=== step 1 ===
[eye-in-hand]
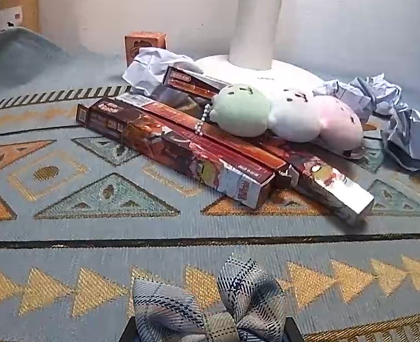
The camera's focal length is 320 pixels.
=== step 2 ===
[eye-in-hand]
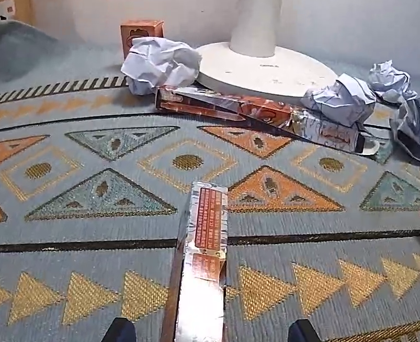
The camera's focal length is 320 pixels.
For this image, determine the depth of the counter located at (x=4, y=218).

Maybe 6.3 in.

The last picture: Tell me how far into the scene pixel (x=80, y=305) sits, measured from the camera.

Its depth is about 4.8 in.

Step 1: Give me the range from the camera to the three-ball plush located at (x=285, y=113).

About 8.3 in.

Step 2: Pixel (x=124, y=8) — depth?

That's 14.5 in.

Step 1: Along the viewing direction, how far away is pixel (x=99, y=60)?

Depth: 15.7 in.

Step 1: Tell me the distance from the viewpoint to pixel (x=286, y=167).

Somewhere near 7.8 in.

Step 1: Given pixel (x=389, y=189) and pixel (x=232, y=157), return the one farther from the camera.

Pixel (x=389, y=189) sits farther back.

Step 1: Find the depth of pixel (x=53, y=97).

12.1 in or so.

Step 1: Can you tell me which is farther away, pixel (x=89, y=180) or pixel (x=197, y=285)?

Probably pixel (x=89, y=180).

